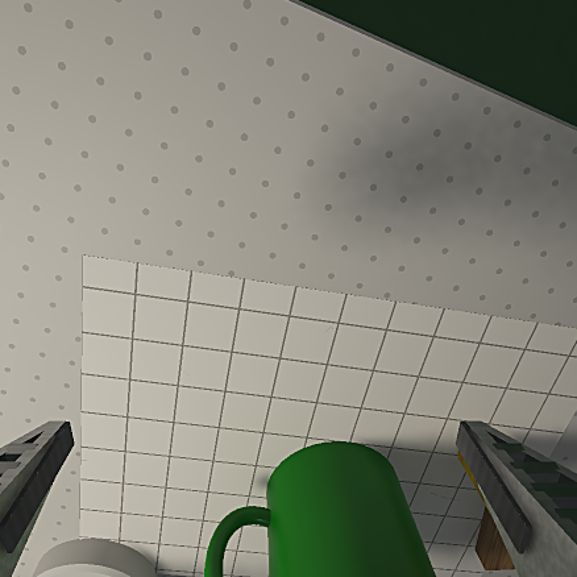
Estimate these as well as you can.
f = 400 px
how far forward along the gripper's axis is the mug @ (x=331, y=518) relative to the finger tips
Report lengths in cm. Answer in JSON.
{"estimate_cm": 6.9}
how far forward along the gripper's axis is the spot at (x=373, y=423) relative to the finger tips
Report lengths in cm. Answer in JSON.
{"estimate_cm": 12.0}
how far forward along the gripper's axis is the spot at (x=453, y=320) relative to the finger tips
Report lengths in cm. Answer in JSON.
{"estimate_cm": 12.0}
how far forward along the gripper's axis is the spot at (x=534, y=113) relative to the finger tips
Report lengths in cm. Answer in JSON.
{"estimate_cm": 11.9}
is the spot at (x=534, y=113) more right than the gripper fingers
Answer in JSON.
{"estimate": true}
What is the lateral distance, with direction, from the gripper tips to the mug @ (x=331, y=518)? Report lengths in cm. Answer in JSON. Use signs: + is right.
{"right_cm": 3.6}
